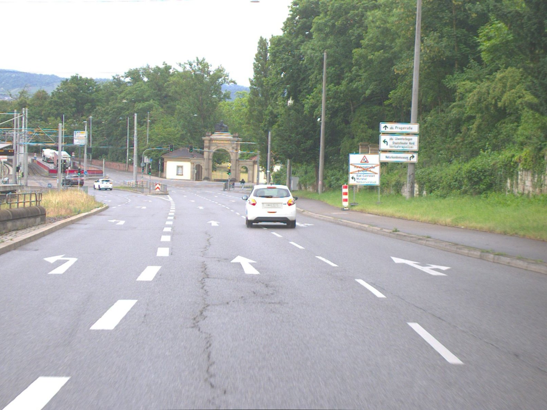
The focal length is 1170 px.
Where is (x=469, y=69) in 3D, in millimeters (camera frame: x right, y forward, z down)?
(10907, 65293, -7509)

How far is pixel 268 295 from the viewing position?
50.3 feet

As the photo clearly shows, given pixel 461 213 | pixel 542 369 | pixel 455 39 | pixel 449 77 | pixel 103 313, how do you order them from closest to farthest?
pixel 542 369, pixel 103 313, pixel 461 213, pixel 455 39, pixel 449 77

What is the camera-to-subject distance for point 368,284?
56.5 ft

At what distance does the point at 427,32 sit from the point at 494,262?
167 ft

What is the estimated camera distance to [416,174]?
7086cm

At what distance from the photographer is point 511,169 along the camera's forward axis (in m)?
49.5

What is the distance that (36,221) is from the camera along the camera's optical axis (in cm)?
3294

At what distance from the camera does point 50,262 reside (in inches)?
814

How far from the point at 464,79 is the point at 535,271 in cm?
4507

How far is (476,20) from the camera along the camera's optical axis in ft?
223

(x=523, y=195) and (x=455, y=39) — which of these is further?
(x=455, y=39)

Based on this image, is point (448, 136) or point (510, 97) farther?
point (448, 136)

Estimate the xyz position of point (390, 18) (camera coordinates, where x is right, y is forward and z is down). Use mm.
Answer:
(7767, 78082, -12312)

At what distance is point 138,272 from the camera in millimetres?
18554

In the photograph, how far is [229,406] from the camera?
792 centimetres

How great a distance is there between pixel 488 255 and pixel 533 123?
27.1m

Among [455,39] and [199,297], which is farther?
[455,39]

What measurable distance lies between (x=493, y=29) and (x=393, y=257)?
3685 cm

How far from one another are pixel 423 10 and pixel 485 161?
19.3m

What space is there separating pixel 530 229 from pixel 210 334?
20.0 m

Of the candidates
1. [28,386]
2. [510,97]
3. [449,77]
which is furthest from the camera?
[449,77]

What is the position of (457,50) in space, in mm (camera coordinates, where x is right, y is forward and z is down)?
(10220, 65278, -8531)
